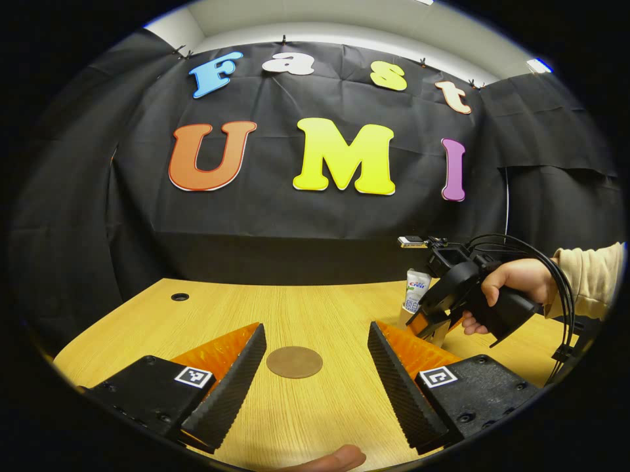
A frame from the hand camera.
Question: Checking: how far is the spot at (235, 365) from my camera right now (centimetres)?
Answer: Around 8.5 centimetres.

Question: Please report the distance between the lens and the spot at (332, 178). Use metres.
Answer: Around 0.624 metres.

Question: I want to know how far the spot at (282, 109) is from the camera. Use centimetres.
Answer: It's 57.8 centimetres away.

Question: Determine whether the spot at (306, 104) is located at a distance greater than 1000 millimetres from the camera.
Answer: Nope

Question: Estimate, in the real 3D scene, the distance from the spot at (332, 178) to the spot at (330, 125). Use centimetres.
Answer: They're about 21.5 centimetres apart.

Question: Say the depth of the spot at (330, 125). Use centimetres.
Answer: 60.4 centimetres from the camera.

